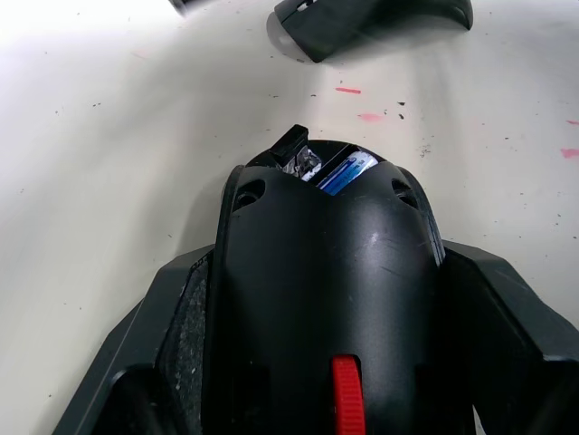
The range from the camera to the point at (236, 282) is 80 millimeters.
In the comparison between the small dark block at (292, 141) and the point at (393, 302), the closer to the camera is the point at (393, 302).
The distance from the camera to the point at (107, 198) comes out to 129 millimeters.
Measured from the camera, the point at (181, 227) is 121 millimeters away.
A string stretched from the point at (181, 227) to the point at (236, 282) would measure 49 millimeters.
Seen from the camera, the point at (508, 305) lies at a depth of 62 millimeters.
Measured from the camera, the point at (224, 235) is 89 millimeters away.
